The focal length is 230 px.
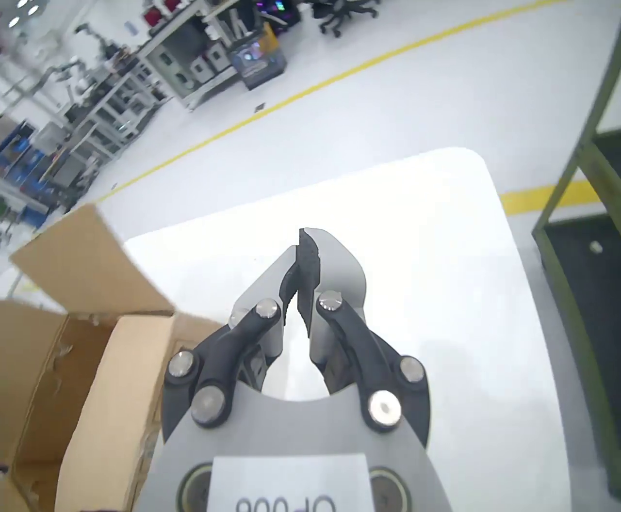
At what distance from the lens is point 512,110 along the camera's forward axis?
3.261 feet

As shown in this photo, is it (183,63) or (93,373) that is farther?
(183,63)

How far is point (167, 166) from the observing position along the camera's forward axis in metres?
2.65

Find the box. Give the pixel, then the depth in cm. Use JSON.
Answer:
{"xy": [92, 340], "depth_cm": 39.3}

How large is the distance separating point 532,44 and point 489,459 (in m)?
1.95

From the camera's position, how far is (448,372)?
22.8 centimetres

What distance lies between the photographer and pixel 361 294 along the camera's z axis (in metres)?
0.10

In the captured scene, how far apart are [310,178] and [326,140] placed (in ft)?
1.03

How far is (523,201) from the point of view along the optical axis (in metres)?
0.80

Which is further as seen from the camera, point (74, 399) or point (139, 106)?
point (139, 106)

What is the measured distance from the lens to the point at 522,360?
0.20 metres

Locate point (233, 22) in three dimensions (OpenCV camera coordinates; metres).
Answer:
(-0.683, -2.294, 2.202)

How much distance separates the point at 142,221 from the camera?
2280 millimetres

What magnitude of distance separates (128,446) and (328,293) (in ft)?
0.73

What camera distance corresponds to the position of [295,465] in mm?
48

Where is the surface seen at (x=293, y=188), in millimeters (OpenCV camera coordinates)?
(-57, -373, 1434)

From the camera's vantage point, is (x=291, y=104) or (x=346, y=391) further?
(x=291, y=104)

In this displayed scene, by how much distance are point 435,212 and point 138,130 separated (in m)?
5.18
